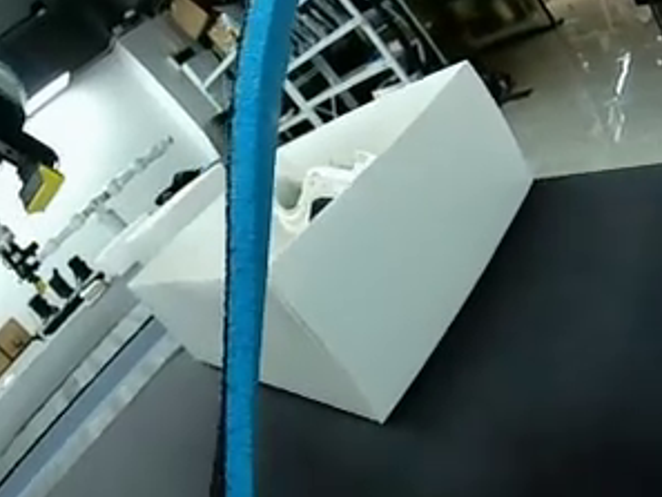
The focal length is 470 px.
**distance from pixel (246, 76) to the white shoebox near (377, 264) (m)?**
0.239m

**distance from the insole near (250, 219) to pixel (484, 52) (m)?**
5.398m

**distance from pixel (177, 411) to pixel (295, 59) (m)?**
3.533m

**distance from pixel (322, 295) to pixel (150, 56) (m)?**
5.050m

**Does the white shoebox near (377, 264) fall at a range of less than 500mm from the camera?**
Yes

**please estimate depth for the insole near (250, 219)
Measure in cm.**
7.7cm

